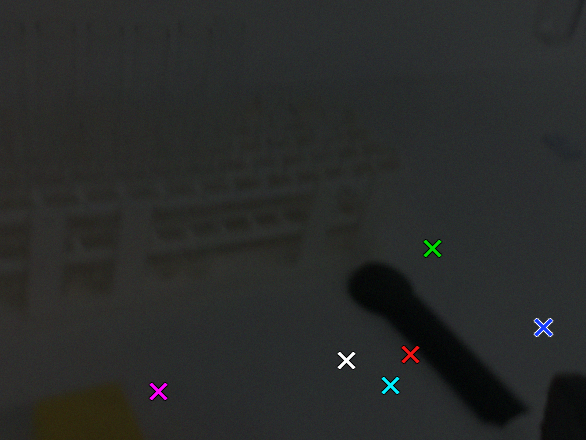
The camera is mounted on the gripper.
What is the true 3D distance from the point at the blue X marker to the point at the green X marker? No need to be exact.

Just about 10 cm.

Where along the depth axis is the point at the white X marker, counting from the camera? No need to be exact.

Depth: 40 cm.

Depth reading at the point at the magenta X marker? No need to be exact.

Roughly 36 cm from the viewpoint.

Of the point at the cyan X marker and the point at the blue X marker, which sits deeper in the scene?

The point at the blue X marker, I'd say.

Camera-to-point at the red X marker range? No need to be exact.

I'd estimate 42 cm.

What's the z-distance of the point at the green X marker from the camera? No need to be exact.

51 cm or so.

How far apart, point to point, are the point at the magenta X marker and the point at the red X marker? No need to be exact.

I get 14 cm.

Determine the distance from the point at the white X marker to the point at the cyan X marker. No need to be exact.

3 cm or so.

